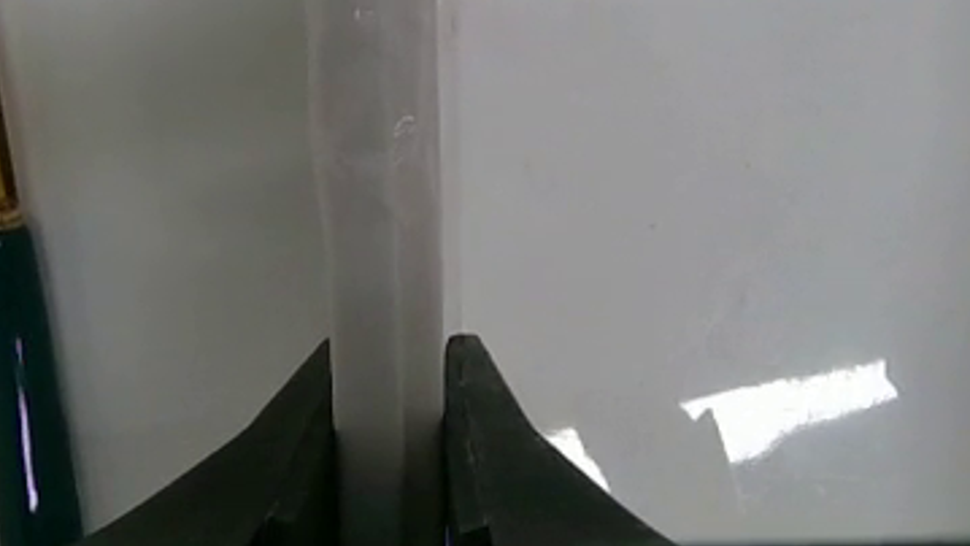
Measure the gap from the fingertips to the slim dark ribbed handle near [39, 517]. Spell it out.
Eighty-nine millimetres.
